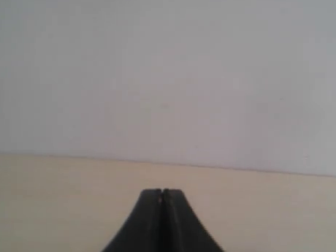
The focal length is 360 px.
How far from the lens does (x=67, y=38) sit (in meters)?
0.58

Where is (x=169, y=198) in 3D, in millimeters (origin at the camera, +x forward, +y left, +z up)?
(108, -1, -22)

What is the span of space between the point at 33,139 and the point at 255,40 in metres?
0.43

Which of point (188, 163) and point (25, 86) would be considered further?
point (188, 163)

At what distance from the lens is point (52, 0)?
55.4 cm

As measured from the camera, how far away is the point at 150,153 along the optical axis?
2.275ft

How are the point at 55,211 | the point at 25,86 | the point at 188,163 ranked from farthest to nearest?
1. the point at 188,163
2. the point at 25,86
3. the point at 55,211

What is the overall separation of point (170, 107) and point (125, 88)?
0.297 feet

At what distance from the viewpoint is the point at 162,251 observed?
0.338 ft

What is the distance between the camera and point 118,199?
57.6 cm

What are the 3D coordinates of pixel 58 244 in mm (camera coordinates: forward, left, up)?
(458, 139, -150)

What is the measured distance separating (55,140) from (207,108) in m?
0.29

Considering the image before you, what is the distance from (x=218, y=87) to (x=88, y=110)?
0.24m

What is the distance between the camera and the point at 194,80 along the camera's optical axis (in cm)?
64.3

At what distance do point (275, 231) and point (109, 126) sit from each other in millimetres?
330

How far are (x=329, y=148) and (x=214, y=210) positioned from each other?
1.046ft

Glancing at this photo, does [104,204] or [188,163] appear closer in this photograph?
[104,204]

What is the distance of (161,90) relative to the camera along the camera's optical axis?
2.100ft

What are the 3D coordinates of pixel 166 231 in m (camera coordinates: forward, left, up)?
(0.098, 0.001, -0.028)

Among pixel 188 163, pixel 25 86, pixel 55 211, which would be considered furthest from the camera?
pixel 188 163

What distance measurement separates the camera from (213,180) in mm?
682

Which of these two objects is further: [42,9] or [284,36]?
[284,36]

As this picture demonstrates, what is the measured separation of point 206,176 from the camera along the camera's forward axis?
0.69 meters
